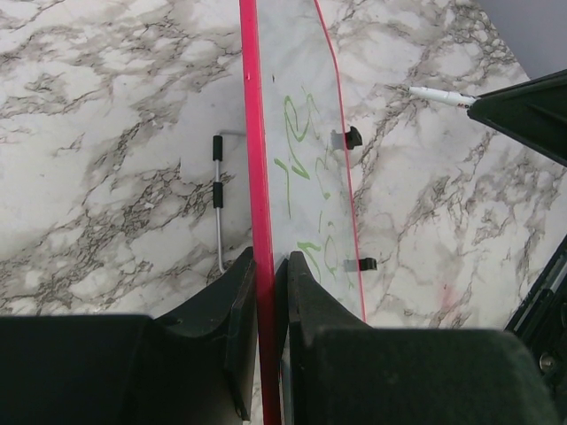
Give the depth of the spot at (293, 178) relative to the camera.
17.0 centimeters

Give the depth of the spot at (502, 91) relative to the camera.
24.7 centimeters

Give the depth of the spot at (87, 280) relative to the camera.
30.4 centimeters

